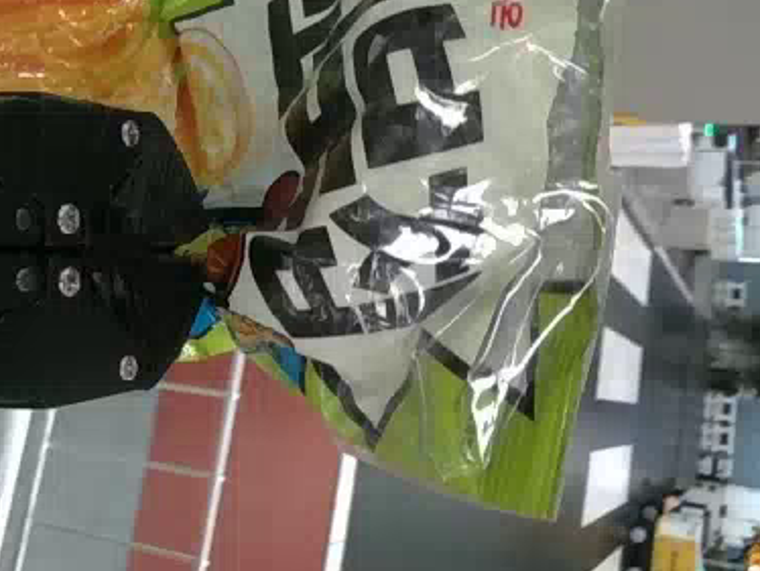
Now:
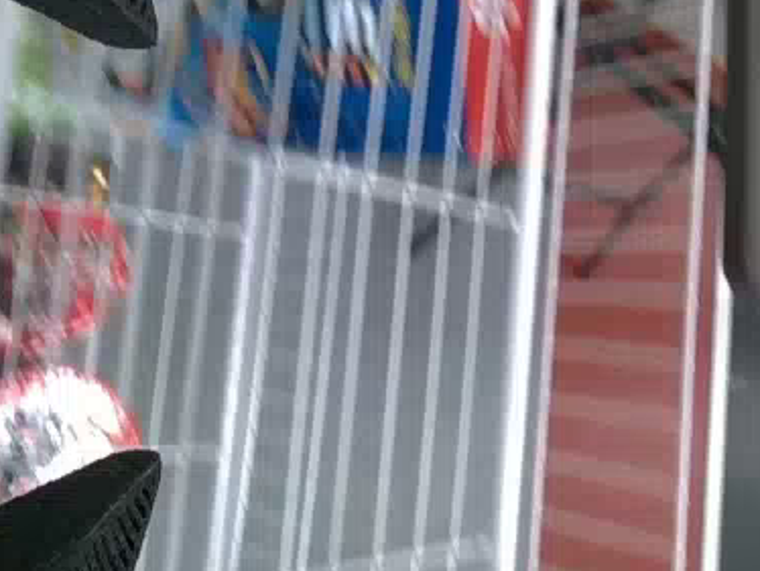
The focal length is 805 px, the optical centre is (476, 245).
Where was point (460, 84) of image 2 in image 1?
out of view
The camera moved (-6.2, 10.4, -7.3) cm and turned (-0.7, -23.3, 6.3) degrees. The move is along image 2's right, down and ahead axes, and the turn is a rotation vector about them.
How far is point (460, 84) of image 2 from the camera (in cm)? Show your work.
Match in image 1: out of view, so can't triangulate
Depth by eye ≈ 42.0 cm
